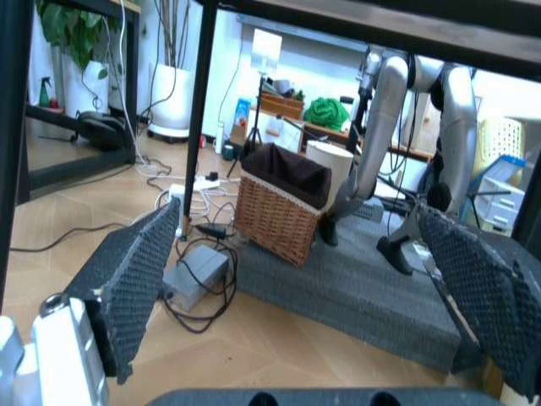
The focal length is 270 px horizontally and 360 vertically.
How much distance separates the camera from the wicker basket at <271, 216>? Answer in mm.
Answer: 984
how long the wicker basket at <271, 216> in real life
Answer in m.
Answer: 0.292
